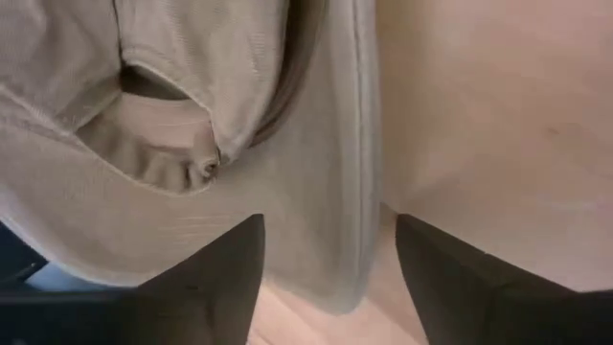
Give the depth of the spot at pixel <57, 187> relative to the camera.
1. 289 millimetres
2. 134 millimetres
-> 2
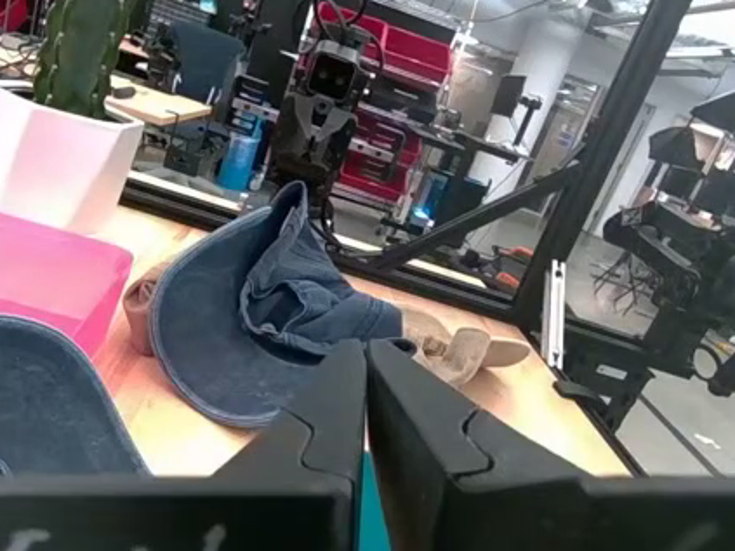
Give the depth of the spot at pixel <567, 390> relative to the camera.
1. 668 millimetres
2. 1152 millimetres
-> 1
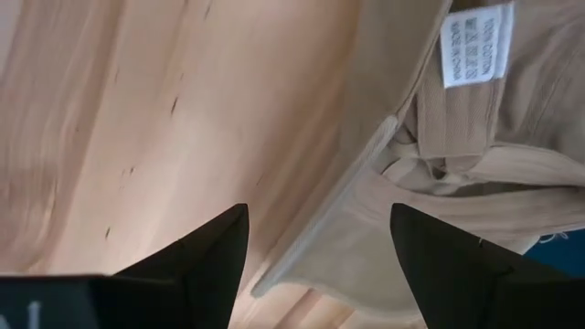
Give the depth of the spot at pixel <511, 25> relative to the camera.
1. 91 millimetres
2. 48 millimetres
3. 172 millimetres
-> 1
